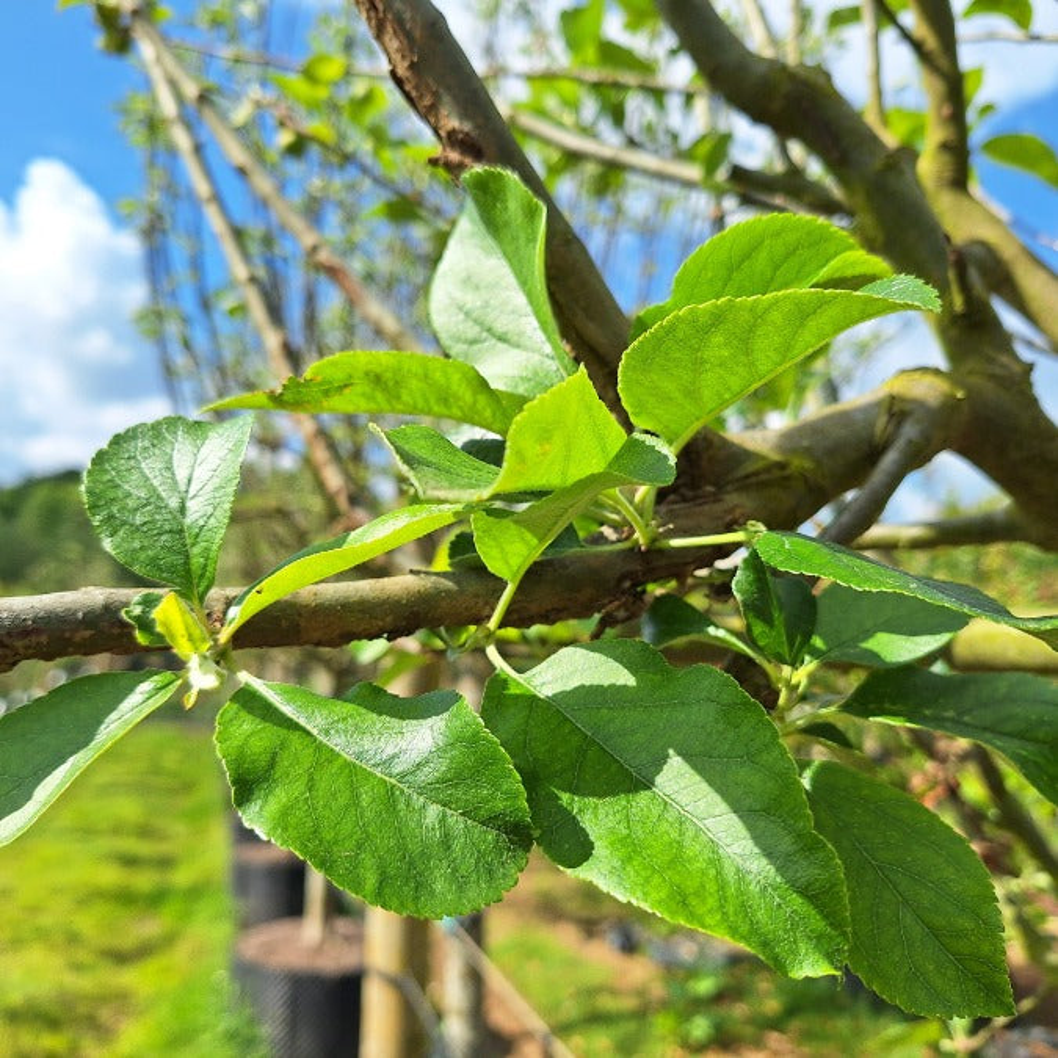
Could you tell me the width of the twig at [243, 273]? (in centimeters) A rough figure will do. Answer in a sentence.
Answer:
The estimated width of the twig at [243, 273] is 1 cm.
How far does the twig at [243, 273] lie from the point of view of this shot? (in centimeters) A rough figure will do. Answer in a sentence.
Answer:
The z-distance from the camera to the twig at [243, 273] is 83 cm.
